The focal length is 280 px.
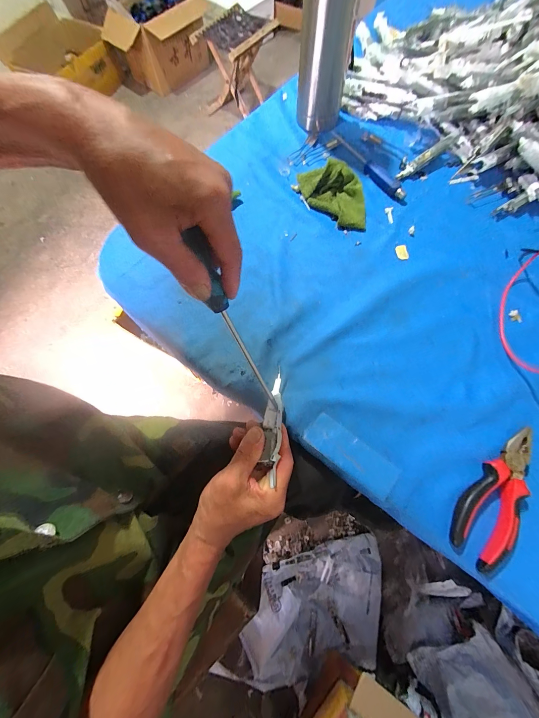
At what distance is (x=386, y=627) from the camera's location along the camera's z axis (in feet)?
2.42

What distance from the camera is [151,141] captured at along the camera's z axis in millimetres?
170

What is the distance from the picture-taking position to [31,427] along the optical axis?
0.959ft

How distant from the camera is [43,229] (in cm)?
127.2

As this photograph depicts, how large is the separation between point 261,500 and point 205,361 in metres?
0.19

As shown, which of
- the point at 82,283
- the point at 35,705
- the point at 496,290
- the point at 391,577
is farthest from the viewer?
the point at 82,283

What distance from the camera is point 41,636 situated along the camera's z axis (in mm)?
215

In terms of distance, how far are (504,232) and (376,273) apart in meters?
0.22

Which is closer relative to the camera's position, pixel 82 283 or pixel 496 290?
pixel 496 290

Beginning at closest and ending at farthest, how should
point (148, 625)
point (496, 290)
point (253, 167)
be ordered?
point (148, 625), point (496, 290), point (253, 167)

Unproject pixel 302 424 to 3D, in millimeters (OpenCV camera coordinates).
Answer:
(40, 81, 347)

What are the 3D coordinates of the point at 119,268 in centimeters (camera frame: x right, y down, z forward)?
(-22.6, -13.6, 42.4)

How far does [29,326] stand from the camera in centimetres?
111.8

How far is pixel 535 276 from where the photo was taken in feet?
1.35

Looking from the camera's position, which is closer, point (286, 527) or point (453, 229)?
point (453, 229)

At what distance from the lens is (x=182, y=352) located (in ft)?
1.29

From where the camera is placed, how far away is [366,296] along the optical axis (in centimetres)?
40.3

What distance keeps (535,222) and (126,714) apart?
2.516 ft

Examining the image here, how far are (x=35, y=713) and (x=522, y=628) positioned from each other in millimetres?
848

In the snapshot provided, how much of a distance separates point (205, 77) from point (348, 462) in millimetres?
2140

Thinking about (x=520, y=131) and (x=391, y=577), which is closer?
(x=520, y=131)

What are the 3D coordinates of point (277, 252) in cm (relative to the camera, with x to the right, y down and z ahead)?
(1.3, -16.4, 43.4)

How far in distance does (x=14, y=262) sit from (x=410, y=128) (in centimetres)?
150.8
